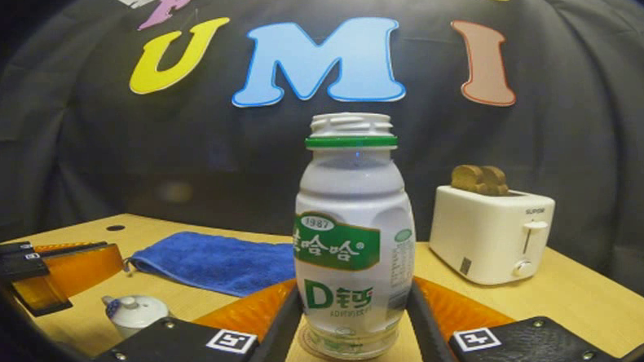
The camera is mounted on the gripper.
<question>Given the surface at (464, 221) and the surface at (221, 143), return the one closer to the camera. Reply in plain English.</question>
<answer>Closer: the surface at (464, 221)</answer>
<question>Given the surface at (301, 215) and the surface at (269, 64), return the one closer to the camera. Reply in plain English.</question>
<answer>Closer: the surface at (301, 215)</answer>
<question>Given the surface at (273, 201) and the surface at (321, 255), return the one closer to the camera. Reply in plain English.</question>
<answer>Closer: the surface at (321, 255)</answer>
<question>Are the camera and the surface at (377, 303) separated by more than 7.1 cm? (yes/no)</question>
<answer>Yes</answer>
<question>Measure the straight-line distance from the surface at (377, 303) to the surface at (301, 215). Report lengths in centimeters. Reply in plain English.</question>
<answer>Looks like 6.2 cm.</answer>
